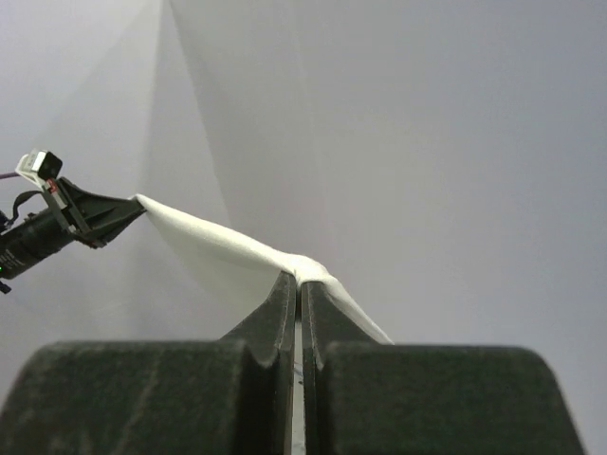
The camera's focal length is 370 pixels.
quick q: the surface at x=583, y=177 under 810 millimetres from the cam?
yes
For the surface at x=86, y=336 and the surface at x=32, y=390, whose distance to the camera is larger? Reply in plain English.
Of the surface at x=86, y=336 and the surface at x=32, y=390, the camera is farther from the surface at x=86, y=336.
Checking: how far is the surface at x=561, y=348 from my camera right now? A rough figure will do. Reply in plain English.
The distance from the camera to the surface at x=561, y=348 comes out to 411 millimetres.
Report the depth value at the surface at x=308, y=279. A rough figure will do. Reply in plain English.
In camera coordinates, the surface at x=308, y=279 has a depth of 130 millimetres.
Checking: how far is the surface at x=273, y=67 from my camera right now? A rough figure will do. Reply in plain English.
From the viewpoint of this photo, the surface at x=273, y=67 is 623 millimetres away.
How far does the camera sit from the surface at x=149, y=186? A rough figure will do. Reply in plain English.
From the look of it, the surface at x=149, y=186 is 841 millimetres from the camera.
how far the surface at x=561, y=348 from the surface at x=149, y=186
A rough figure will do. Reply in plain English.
The surface at x=561, y=348 and the surface at x=149, y=186 sit about 803 millimetres from each other.
